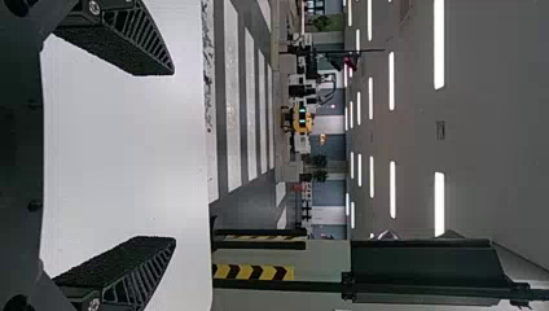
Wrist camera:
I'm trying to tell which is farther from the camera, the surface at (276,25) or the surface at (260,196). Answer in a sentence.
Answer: The surface at (276,25), it's more distant.
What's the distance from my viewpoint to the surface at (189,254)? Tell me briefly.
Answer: Depth: 1.8 feet.
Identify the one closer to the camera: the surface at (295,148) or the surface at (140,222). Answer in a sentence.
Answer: The closer one is the surface at (140,222).
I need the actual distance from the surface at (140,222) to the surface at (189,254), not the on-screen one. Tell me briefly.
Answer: 0.6 feet
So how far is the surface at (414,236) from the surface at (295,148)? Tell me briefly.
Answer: 16.0 feet or so.
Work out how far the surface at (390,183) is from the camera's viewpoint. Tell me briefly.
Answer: 20.9 feet or so.
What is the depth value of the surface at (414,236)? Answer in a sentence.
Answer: The camera is 16.0 feet from the surface at (414,236).
